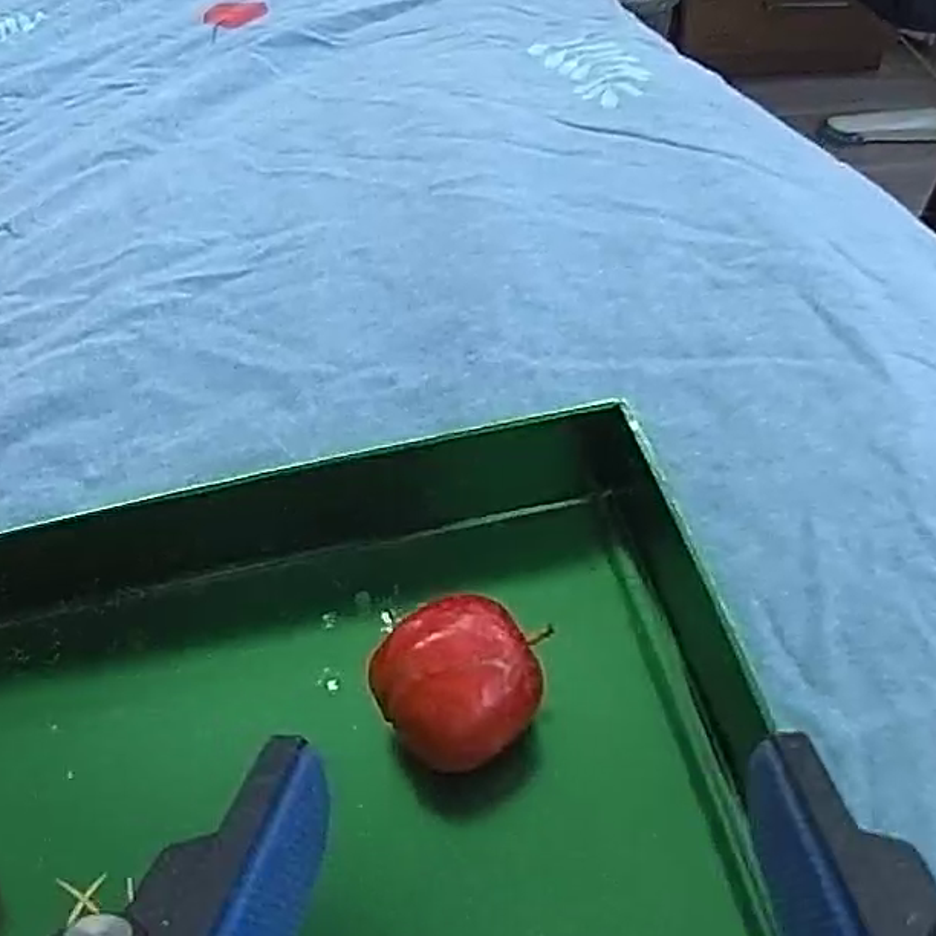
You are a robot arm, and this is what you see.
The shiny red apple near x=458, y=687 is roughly 3.3 cm across.
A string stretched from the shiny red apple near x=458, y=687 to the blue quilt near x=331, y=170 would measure 25.0 cm.
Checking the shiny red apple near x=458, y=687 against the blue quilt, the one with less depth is the shiny red apple.
